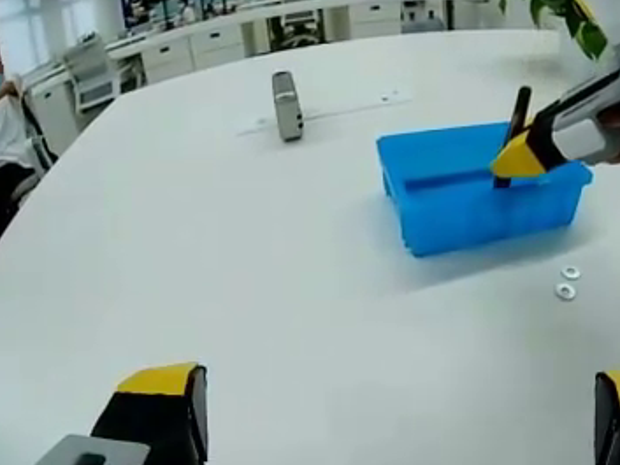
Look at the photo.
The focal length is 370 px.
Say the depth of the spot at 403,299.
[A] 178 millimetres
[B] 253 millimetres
[B]
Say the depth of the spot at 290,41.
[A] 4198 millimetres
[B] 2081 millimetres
[A]
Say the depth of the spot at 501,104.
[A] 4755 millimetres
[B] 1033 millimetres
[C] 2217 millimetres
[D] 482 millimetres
[D]
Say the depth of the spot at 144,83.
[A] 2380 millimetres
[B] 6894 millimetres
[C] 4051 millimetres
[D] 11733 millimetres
[A]
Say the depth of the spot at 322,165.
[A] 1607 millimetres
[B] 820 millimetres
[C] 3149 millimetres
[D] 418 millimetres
[D]
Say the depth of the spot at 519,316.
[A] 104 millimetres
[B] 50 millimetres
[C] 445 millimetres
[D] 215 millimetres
[D]
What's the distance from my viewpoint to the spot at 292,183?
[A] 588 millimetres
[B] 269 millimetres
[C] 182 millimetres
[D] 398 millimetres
[D]
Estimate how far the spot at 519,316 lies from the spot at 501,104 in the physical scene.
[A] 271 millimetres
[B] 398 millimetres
[B]
